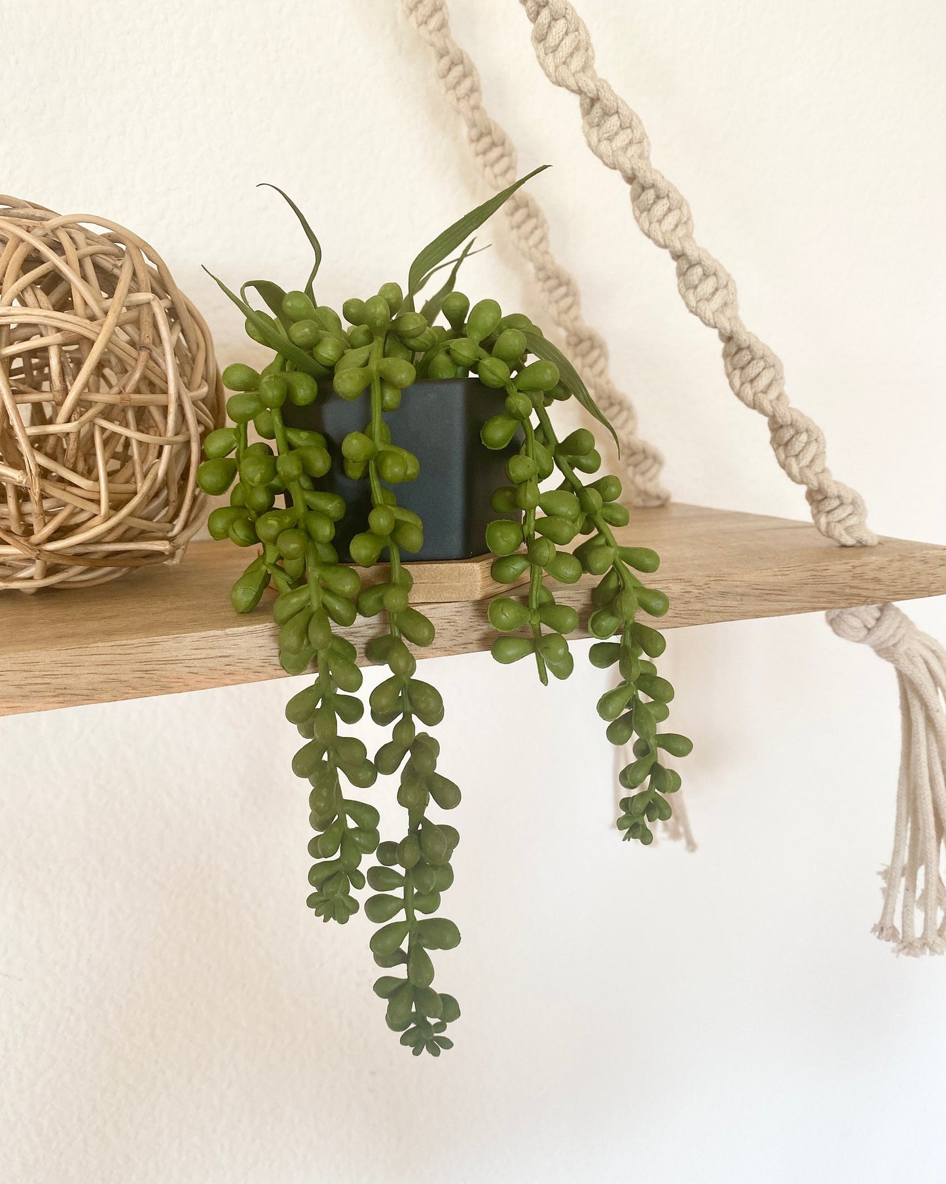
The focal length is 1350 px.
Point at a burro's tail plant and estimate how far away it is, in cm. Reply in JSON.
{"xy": [395, 531], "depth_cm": 45.1}
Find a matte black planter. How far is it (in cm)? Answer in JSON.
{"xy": [437, 453], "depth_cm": 48.0}
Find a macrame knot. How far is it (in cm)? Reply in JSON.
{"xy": [874, 627], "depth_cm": 61.6}
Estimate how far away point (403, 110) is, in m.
0.678
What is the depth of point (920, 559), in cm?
57.1
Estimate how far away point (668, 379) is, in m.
0.774
